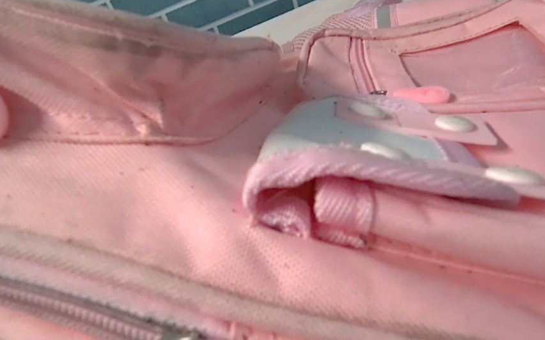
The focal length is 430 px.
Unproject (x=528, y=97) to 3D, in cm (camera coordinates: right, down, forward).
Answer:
(11.9, -3.1, 19.9)

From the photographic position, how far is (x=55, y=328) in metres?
0.097

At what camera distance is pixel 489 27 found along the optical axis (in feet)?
0.883

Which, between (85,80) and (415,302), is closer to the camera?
(415,302)

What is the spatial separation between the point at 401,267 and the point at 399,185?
0.69 inches

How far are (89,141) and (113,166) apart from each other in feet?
0.035

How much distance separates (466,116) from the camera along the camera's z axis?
0.584ft

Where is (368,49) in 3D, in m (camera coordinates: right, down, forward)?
(0.065, -0.074, 0.295)

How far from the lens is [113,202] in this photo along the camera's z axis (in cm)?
10.4

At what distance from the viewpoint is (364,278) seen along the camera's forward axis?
0.087 metres

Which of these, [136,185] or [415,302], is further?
[136,185]

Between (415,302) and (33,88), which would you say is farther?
(33,88)

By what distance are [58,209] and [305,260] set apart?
0.059m

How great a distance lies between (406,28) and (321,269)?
0.821 feet

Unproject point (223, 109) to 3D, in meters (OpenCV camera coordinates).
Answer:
(-0.016, -0.018, 0.143)

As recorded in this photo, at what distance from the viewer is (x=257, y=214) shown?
0.323 ft

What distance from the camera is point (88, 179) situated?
4.27 inches

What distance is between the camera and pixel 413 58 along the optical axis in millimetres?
278

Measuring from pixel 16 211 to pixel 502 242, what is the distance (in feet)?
0.369

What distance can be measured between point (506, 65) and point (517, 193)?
0.170 meters

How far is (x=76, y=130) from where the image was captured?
0.380 ft
